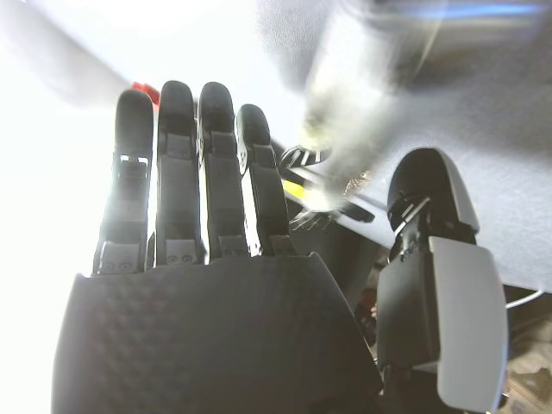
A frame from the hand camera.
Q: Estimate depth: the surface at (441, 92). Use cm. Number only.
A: 11.5
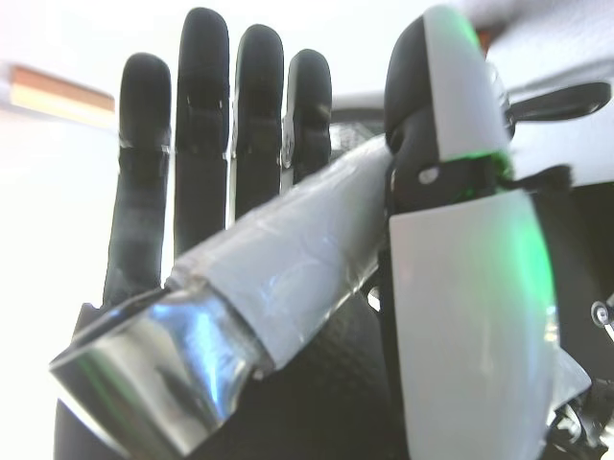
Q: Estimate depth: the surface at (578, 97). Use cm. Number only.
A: 19.2
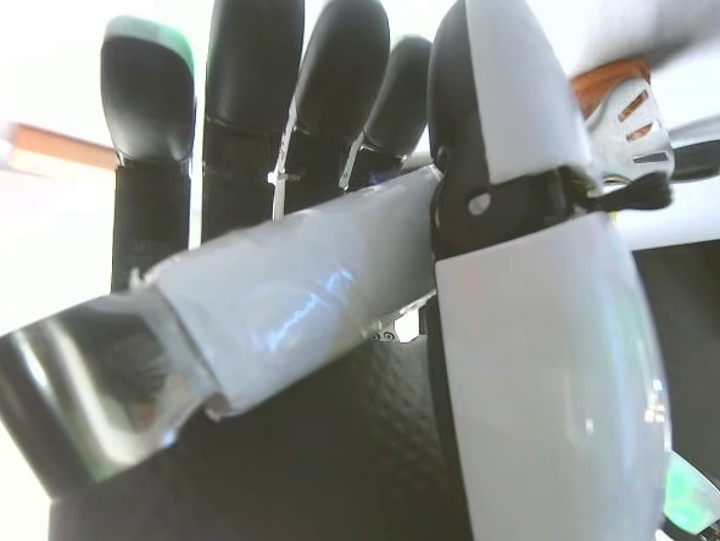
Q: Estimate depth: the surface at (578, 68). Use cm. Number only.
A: 17.1
